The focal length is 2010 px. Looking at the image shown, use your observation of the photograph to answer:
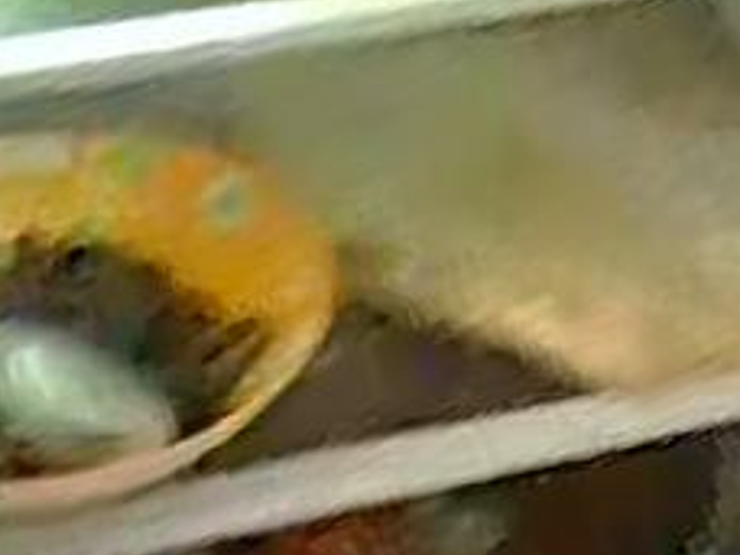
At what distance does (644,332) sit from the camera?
2.049ft

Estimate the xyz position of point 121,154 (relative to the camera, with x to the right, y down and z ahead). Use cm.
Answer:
(-8.4, -4.2, 69.1)

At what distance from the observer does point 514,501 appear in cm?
76.7

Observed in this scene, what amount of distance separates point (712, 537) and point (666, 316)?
0.164 m

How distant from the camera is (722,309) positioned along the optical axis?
0.627 m

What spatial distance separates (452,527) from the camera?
0.764 m

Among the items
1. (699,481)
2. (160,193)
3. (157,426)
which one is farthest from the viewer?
(699,481)

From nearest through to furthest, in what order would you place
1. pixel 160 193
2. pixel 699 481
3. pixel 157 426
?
pixel 157 426
pixel 160 193
pixel 699 481

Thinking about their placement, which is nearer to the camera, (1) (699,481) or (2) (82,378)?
(2) (82,378)

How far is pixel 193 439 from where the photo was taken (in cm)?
60.5

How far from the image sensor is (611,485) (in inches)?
30.10

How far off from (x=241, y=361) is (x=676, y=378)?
0.438 feet

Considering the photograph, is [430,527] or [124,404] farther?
[430,527]

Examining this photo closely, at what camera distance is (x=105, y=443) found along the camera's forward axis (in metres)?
0.600

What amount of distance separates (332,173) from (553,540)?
0.189 meters

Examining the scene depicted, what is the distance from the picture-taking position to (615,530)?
2.519ft

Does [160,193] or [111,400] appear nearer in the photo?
[111,400]

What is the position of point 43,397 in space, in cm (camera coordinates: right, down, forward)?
(-9.5, 3.5, 60.1)

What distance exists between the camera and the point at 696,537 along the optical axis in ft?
2.499

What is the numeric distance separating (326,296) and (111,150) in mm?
103

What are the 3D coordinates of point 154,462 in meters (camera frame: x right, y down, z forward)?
(-0.063, 0.054, 0.602)

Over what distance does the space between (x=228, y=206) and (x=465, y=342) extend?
0.099 meters

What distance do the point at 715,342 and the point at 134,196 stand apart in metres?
0.202
